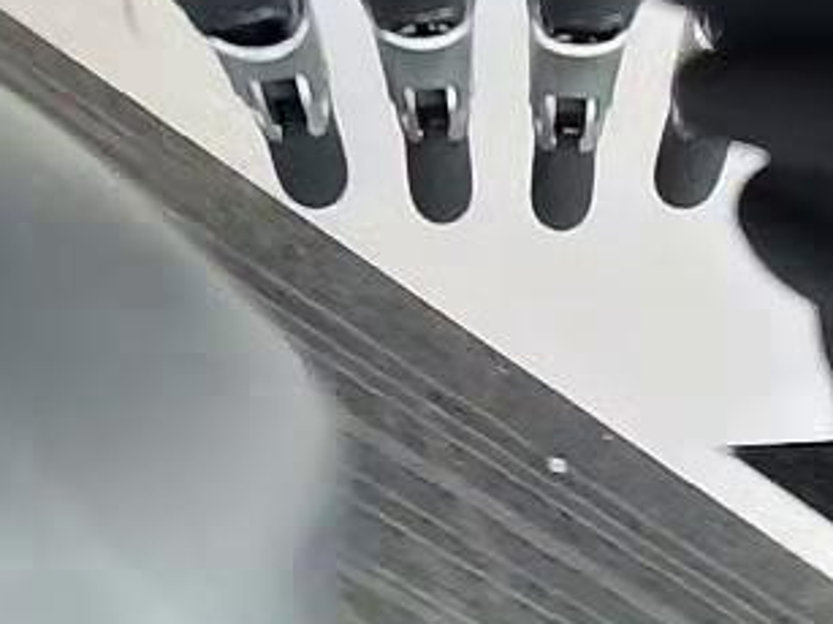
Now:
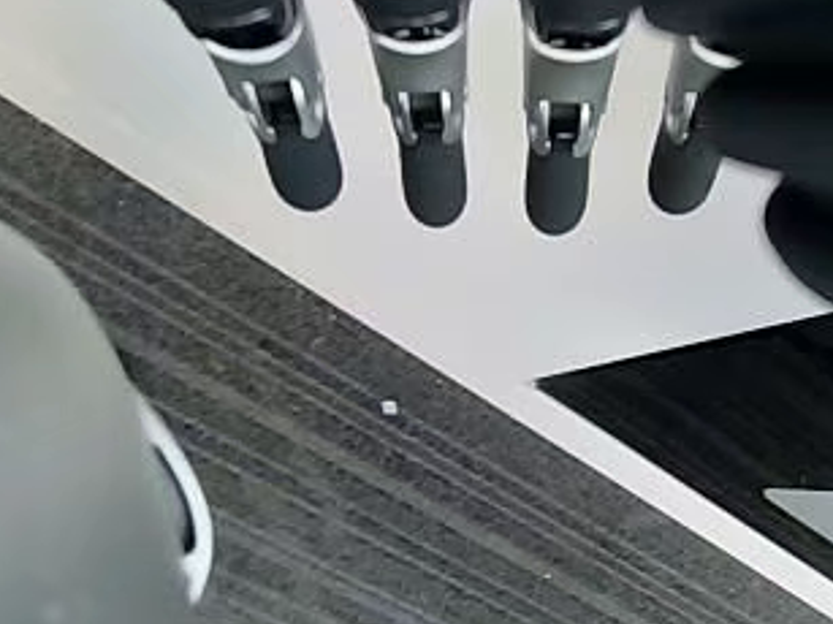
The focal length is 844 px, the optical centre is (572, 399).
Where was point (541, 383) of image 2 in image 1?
[728, 450]
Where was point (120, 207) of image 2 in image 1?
[298, 255]
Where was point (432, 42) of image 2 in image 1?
on the gripper
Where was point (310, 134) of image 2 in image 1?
on the gripper
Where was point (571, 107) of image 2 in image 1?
on the gripper
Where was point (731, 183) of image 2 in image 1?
out of view
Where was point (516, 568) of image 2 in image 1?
out of view
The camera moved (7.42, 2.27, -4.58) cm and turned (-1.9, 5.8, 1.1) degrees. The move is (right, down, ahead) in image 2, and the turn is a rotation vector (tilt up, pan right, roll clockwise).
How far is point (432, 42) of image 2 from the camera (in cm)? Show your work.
In image 1: it moves with the camera, so can't triangulate
Depth by eye ~ 14.2 cm
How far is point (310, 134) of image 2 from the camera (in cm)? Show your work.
In image 1: it moves with the camera, so can't triangulate
Depth by eye ~ 15.8 cm
